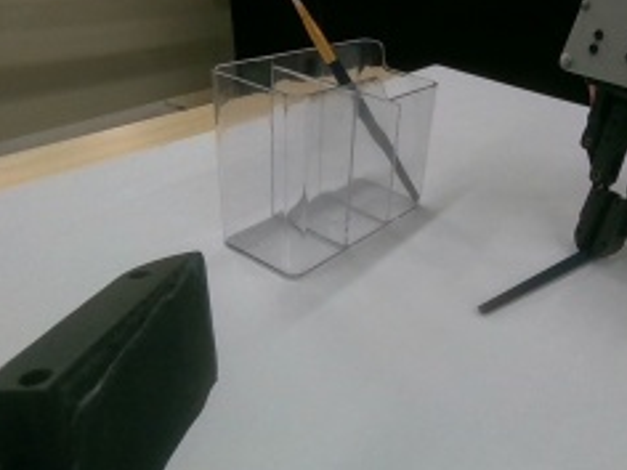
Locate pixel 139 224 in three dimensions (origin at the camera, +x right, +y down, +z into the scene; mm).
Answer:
(-100, -6, 360)

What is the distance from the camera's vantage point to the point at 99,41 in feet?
5.224

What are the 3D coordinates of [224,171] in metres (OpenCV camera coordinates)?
(-0.045, -0.034, 0.316)

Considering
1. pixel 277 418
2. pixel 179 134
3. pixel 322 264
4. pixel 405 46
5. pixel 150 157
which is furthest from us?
pixel 405 46

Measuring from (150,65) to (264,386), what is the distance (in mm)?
1637

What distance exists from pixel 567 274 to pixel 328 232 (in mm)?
143

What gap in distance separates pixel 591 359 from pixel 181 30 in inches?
67.63

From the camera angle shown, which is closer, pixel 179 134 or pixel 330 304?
pixel 330 304

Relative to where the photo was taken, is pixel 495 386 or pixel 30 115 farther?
pixel 30 115

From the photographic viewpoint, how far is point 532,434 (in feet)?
0.730

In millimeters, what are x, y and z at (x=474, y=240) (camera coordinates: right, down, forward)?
(102, 3, 355)

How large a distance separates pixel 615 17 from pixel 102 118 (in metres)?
1.591

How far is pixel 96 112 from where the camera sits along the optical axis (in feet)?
5.448

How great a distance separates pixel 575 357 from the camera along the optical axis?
0.261 m

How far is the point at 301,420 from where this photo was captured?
0.759ft

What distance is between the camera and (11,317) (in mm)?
287

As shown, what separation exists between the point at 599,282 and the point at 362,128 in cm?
16.4

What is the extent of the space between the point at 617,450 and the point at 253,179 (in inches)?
8.29

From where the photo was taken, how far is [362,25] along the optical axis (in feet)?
4.444

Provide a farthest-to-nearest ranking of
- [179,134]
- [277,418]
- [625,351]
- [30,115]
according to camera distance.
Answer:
1. [30,115]
2. [179,134]
3. [625,351]
4. [277,418]

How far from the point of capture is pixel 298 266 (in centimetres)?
31.2

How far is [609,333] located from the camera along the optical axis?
0.906 feet

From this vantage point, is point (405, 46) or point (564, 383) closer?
point (564, 383)
